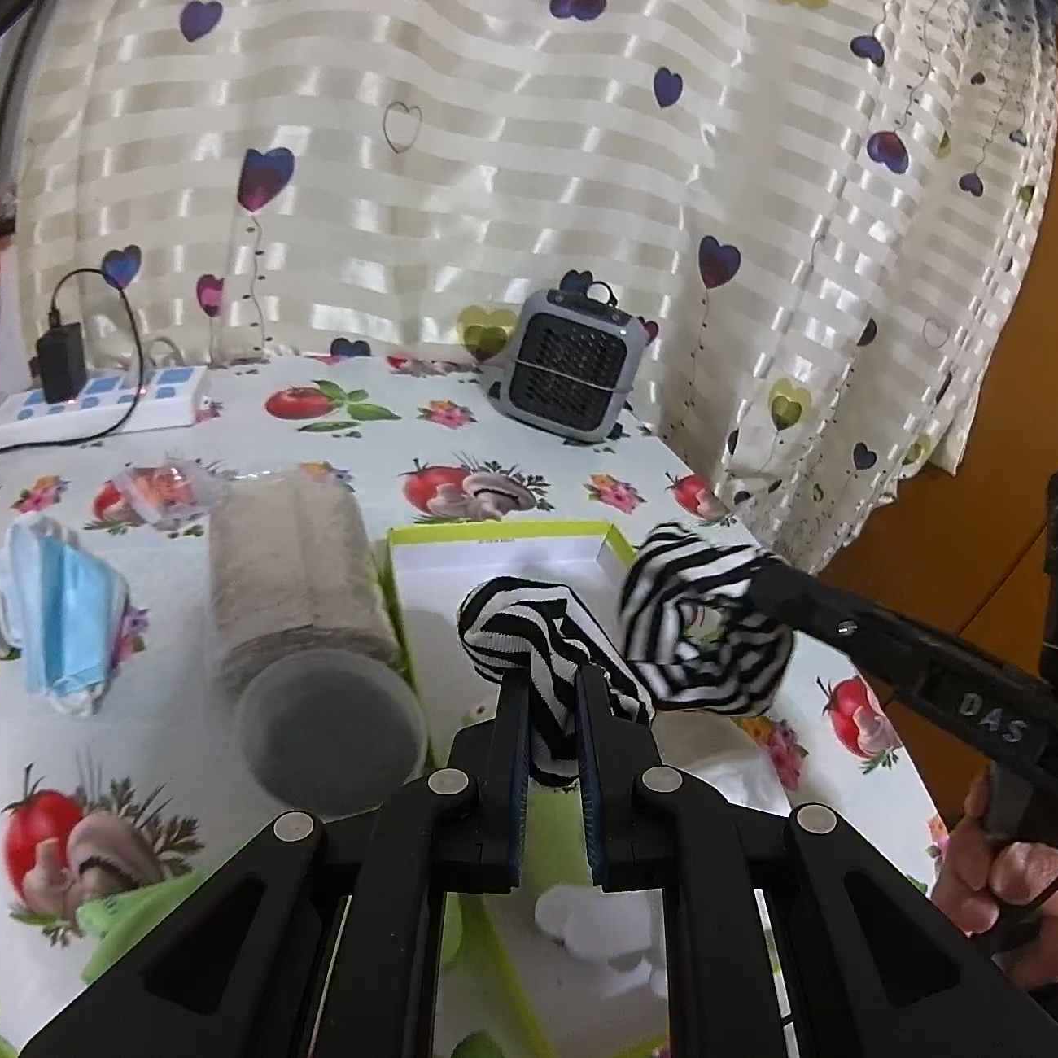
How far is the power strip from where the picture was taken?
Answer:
30.3 cm.
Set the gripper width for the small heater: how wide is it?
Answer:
10.9 cm.
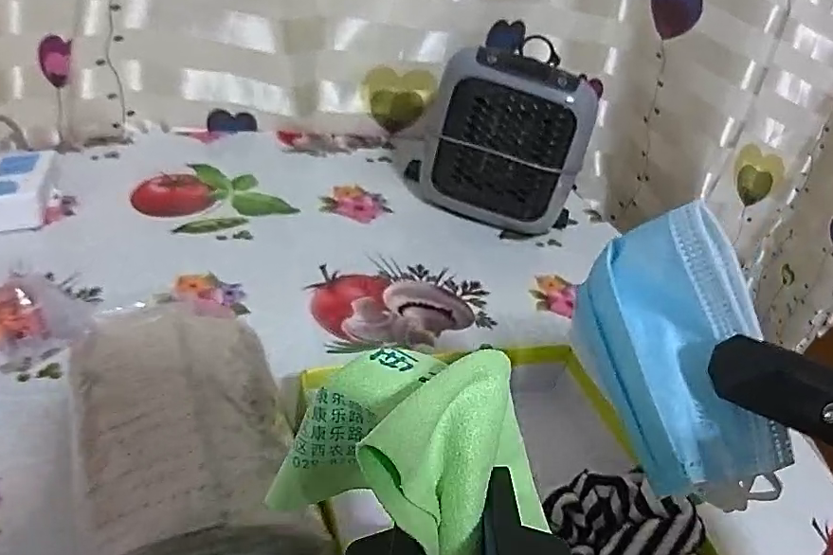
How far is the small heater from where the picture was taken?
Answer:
37.1 cm.
